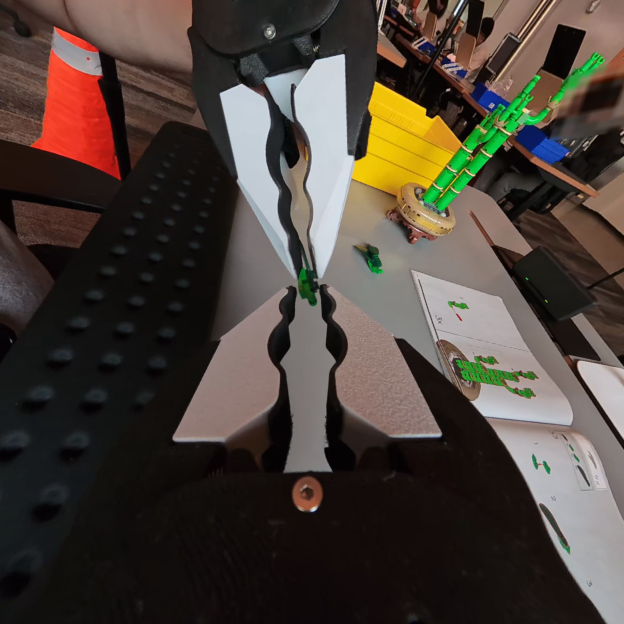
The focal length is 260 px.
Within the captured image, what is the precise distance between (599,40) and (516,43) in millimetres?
2871

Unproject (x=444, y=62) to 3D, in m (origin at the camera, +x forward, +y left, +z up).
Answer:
(2.983, -1.509, 2.846)

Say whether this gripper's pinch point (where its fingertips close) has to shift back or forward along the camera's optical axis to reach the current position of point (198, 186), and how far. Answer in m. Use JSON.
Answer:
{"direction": "forward", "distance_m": 0.113}

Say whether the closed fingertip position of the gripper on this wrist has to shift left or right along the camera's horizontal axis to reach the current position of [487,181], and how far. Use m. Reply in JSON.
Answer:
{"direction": "right", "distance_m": 1.612}

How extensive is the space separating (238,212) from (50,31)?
8.823 feet

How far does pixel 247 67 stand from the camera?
0.127 m

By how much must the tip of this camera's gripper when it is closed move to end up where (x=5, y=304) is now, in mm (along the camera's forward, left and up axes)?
(22, 204, -8)

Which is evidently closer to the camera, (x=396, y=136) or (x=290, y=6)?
(x=290, y=6)

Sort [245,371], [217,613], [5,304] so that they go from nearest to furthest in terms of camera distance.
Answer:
[217,613]
[245,371]
[5,304]

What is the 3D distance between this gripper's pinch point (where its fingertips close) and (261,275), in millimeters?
121

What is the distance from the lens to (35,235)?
90.9cm

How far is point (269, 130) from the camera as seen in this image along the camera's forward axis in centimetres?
13.2

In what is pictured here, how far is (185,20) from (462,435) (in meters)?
0.321

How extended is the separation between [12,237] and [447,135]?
0.661 meters

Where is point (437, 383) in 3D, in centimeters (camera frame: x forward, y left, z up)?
(7.8, -3.7, -2.1)

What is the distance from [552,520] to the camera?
0.228 meters

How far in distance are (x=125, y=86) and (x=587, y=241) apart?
6008 mm

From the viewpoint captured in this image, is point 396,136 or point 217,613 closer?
point 217,613

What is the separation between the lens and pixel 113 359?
0.153 m

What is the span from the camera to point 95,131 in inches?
37.22

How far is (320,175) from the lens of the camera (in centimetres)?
13.1

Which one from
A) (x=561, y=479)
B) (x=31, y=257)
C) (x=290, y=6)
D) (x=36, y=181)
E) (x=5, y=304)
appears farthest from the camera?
(x=36, y=181)

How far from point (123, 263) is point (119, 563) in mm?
197

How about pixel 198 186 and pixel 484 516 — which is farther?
pixel 198 186

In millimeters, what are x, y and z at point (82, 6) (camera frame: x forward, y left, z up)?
(213, 187, 249)

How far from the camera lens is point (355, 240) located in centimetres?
36.2

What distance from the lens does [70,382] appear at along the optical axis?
14.0 cm
